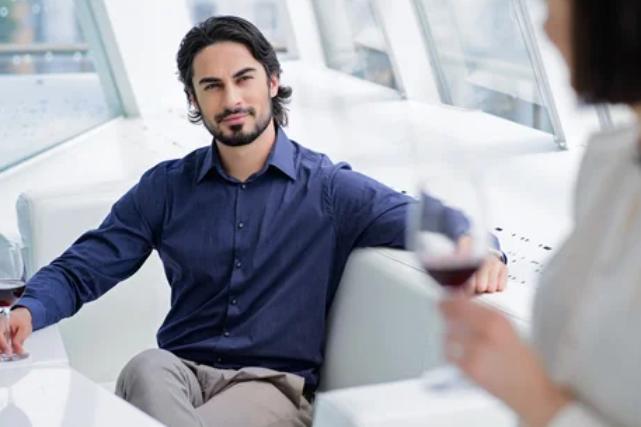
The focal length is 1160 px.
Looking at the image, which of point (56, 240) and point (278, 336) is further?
point (56, 240)

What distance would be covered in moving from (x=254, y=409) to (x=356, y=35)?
8.77 meters

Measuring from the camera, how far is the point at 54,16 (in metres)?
6.28

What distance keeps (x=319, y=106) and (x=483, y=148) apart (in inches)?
77.1

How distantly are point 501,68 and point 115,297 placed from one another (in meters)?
6.10

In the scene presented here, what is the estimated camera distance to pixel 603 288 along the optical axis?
1.11 metres

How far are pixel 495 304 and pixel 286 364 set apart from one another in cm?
65

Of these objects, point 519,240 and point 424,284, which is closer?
point 424,284

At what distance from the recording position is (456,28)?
30.5 ft

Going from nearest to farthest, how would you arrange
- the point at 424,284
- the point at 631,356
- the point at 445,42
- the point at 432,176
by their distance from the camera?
1. the point at 631,356
2. the point at 432,176
3. the point at 424,284
4. the point at 445,42

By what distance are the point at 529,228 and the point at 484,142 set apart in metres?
2.76

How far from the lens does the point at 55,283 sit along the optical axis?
2785 mm

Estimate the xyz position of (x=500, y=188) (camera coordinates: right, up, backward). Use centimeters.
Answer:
(90, 12, -582)

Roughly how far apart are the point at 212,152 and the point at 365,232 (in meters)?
0.46

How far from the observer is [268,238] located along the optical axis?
2847 millimetres

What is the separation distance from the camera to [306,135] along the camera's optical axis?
7321 mm

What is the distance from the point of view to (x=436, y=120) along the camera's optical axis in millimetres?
8549

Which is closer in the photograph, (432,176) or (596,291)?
(596,291)

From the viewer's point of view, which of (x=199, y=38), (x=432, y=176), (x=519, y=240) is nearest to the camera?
(x=432, y=176)

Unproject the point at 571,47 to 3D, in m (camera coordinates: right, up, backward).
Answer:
(0.24, 0.16, -1.10)

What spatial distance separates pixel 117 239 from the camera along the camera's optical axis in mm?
2975

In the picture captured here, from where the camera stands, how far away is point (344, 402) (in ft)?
6.64

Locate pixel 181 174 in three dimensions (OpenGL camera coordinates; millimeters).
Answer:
(-359, 100, -3000)
